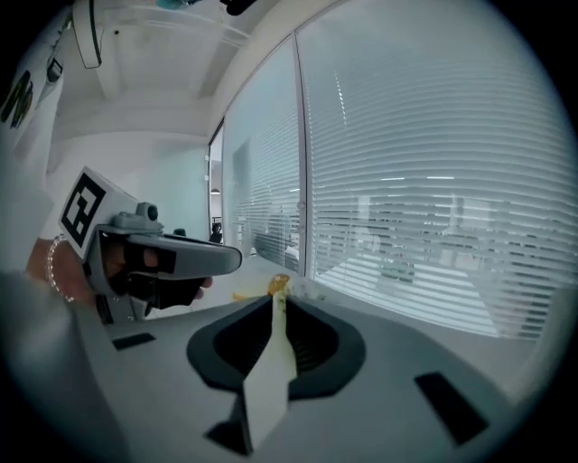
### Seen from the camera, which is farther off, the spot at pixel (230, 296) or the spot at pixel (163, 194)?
the spot at pixel (163, 194)

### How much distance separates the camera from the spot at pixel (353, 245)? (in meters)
0.42 metres

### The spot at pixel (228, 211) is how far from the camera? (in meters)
1.26 metres

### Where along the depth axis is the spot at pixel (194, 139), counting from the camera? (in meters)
1.79 metres

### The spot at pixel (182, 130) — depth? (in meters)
1.66 metres

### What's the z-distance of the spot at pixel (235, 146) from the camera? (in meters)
1.05 metres

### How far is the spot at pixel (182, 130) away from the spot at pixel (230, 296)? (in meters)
2.78 metres

